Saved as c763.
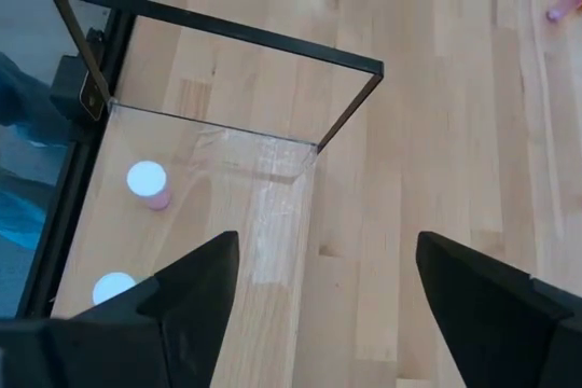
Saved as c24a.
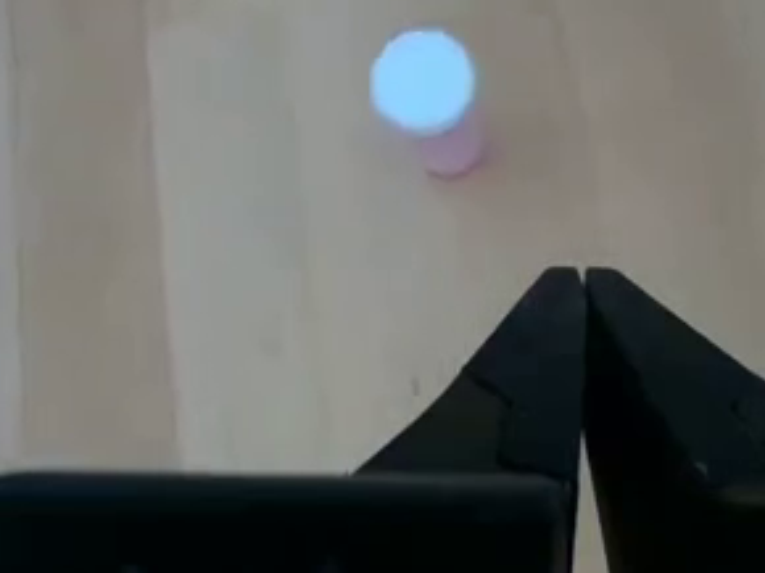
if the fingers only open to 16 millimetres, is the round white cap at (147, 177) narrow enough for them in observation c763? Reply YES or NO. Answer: NO
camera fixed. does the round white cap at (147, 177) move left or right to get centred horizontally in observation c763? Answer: right
